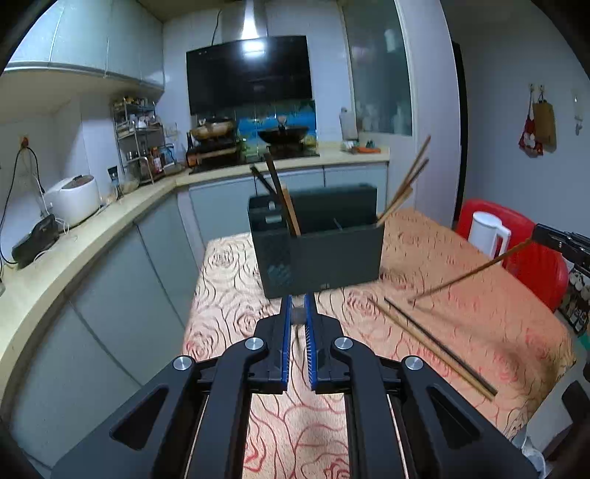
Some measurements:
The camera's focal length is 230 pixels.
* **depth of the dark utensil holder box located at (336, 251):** 35.4 cm
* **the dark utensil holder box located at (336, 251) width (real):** 20.5 cm
